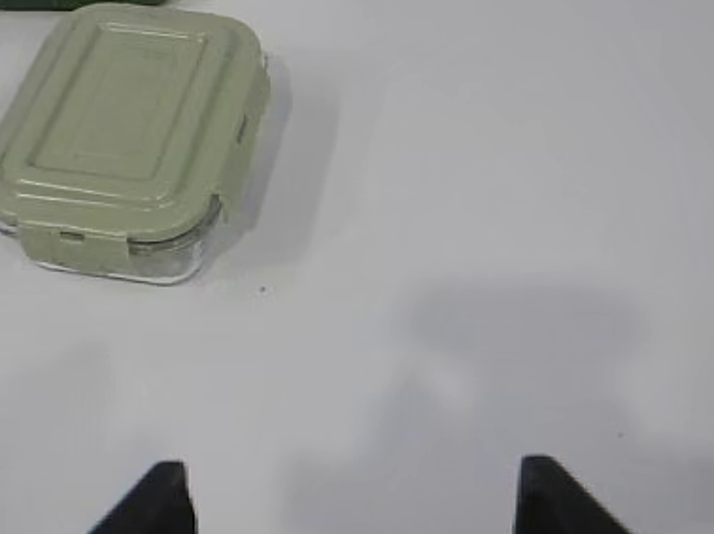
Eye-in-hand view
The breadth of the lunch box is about 11 cm.
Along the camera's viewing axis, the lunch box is 40 cm out.
